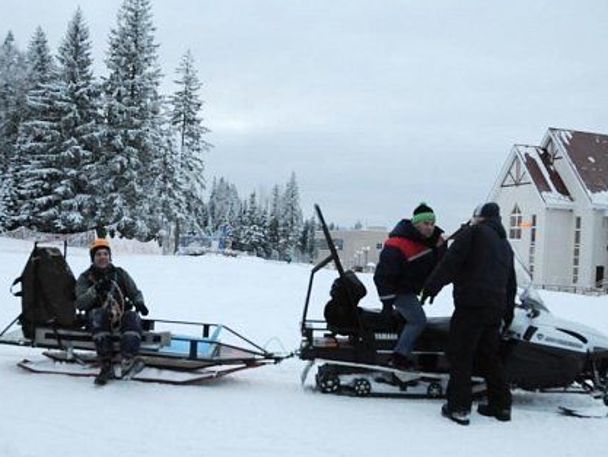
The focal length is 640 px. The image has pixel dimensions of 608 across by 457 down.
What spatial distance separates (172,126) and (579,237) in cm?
2687

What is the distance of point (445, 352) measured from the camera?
6.69 meters

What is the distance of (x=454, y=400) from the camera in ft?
19.6

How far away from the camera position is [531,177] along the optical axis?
40.1m

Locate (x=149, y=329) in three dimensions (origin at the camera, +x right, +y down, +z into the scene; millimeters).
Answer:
(-1849, 1204, 7528)

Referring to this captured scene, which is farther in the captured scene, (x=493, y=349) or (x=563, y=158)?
(x=563, y=158)

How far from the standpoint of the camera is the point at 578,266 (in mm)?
40017

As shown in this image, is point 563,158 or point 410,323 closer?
point 410,323

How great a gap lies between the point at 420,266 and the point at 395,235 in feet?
1.35

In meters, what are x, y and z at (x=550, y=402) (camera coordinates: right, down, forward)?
(2.60, 1.84, 6.96)

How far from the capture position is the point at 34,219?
40.8m

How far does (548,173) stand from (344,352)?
37.2 m

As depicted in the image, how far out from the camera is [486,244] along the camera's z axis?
6251 millimetres

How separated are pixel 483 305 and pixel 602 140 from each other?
39.0 m

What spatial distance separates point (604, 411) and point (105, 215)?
34.8 m

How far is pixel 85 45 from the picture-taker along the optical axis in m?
41.2

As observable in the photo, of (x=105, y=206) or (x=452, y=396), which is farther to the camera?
(x=105, y=206)

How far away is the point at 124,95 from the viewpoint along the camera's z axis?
127 feet

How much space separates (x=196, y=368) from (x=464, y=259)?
10.1ft

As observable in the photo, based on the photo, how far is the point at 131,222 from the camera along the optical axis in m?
37.6

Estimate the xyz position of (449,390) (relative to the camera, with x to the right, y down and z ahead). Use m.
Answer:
(1.35, 1.51, 6.04)
